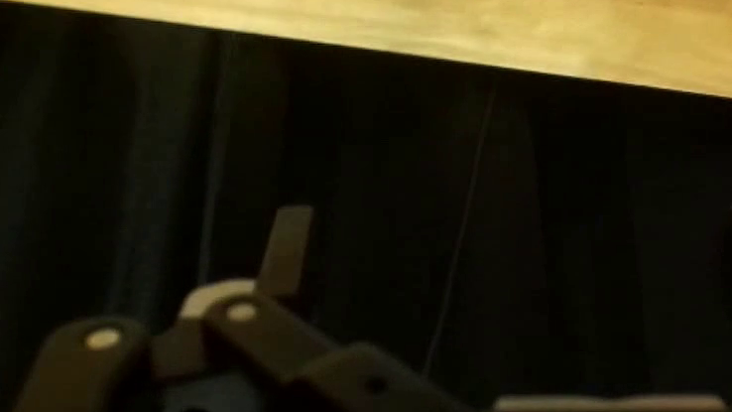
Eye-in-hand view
* **distance between pixel column 496, row 85 and the dark curtain at column 3, row 160:** 0.35 meters
* **pixel column 583, row 288 distance to camera:** 0.53 meters
* **the dark curtain at column 3, row 160 depth from viewpoint:** 0.49 meters
* **pixel column 471, row 27 depth estimate:** 0.45 meters
* **camera depth of pixel column 468, row 145:** 0.55 meters
